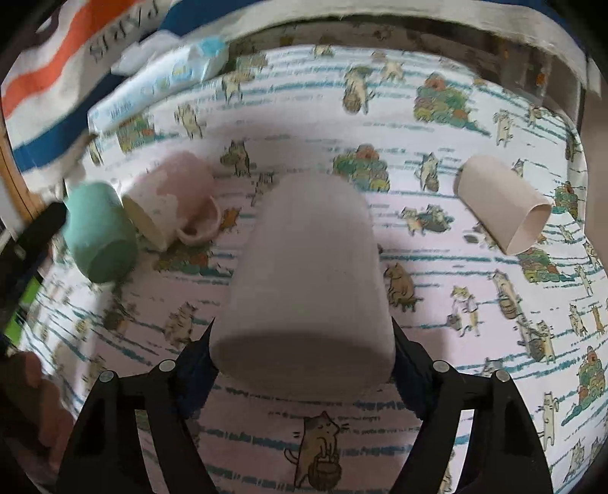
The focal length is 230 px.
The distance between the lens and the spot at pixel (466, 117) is 0.19 meters.
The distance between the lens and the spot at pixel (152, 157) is 0.26 meters.
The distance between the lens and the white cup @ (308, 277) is 0.09 meters.
